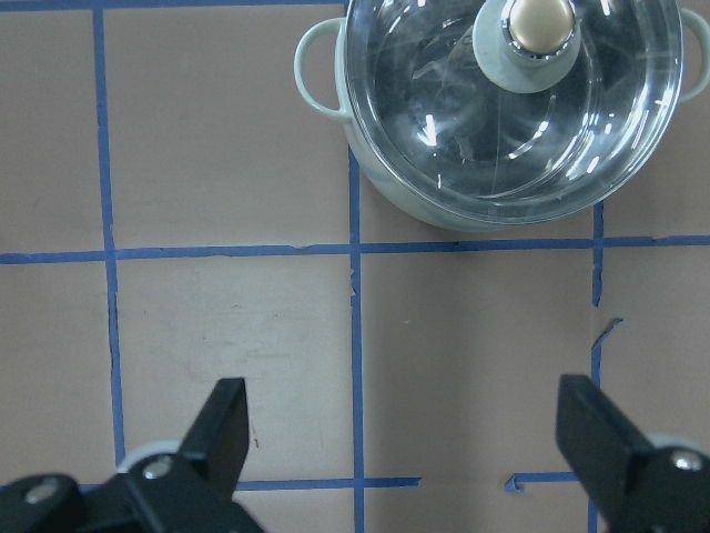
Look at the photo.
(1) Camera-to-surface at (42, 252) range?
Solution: About 49.7 cm
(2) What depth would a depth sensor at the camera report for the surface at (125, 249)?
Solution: About 49.8 cm
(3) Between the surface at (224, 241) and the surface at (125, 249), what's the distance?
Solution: About 9.5 cm
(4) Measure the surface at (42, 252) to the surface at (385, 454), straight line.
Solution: About 38.7 cm
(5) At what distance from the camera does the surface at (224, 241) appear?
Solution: About 49.9 cm
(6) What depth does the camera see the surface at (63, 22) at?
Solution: About 48.0 cm
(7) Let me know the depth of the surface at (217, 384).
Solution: About 13.5 cm
